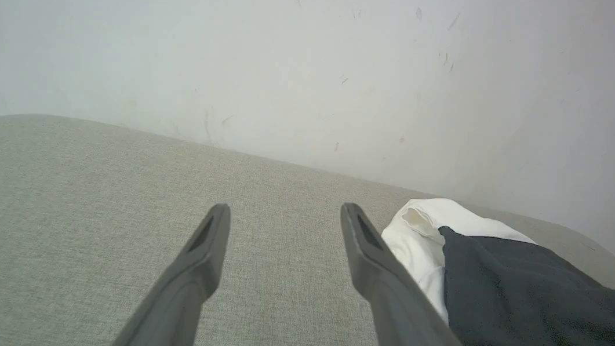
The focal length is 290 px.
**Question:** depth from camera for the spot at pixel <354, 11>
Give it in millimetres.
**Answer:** I'd estimate 464 mm.

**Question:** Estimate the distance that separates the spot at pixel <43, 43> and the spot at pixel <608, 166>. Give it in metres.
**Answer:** Around 1.202 m.

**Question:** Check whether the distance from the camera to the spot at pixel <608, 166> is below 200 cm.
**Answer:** yes

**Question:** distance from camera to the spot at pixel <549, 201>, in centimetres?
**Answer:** Around 70.7 cm.

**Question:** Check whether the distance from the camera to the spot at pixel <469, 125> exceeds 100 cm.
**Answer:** no

